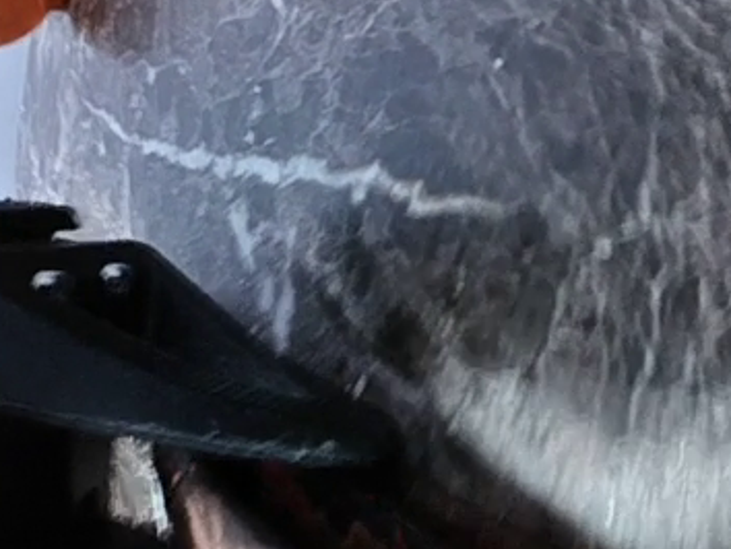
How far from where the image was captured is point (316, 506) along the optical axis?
108 mm

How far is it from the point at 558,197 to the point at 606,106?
0.046 feet

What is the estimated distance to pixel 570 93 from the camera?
0.293ft

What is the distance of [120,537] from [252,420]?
0.069 meters

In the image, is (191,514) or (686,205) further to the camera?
(191,514)

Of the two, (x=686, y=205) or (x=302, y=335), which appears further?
(x=302, y=335)

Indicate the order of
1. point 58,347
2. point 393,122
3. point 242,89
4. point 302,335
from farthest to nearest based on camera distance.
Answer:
point 242,89 → point 302,335 → point 393,122 → point 58,347

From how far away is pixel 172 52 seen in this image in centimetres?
21.5

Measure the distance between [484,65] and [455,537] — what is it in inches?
2.96

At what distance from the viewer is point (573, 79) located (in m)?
0.089

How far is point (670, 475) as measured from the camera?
3.04 inches

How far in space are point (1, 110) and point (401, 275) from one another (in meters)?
0.575

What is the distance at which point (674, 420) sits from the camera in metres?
0.077

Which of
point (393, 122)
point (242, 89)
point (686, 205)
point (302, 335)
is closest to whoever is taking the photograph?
point (686, 205)

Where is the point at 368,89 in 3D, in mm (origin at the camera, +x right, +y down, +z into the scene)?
(0, -34, 127)

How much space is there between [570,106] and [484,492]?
0.192 ft

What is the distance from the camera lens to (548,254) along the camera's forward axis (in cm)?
9.3

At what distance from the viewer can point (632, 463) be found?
82mm

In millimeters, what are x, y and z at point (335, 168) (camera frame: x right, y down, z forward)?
(-6, -21, 136)

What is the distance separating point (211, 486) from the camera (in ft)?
0.356

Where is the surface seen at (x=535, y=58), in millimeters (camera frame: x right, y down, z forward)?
(23, -30, 94)

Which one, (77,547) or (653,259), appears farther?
(77,547)

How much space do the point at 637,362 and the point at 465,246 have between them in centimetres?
3.4
